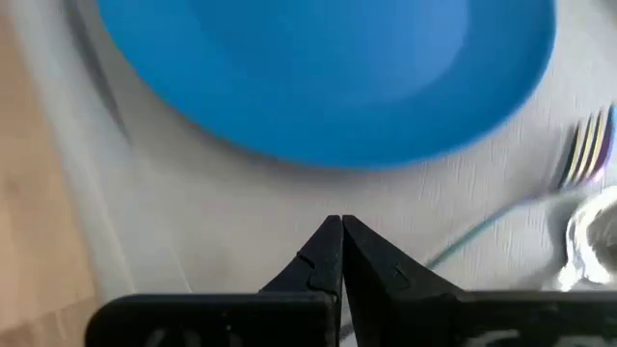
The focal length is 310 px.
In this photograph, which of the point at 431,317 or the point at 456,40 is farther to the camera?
the point at 456,40

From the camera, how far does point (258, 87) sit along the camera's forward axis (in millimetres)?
158

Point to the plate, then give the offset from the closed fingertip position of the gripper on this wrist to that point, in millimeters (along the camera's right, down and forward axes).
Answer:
(328, 66), offset (-3, -77, 60)

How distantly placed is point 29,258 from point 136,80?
9.1 centimetres

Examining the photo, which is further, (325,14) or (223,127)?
(325,14)

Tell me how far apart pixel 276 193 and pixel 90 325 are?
0.367 ft

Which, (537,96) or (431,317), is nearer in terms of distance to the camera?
(431,317)

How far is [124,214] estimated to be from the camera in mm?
135

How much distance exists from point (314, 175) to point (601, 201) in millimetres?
149

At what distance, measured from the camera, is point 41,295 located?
12.3cm

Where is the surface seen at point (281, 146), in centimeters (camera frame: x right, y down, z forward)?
(-1.4, -1.2, 13.3)

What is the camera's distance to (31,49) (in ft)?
0.50

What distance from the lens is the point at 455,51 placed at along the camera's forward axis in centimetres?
18.3

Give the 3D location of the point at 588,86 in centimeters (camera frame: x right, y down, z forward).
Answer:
(16.8, -5.4, 19.0)

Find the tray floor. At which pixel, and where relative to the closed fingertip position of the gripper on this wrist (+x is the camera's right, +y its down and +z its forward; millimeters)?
[193,240], offset (-63, 10, 27)

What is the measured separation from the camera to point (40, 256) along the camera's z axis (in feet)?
0.42

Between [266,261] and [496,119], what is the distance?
5.00 inches

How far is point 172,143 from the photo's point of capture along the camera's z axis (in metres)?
0.15

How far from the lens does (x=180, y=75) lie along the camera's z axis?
0.472 feet
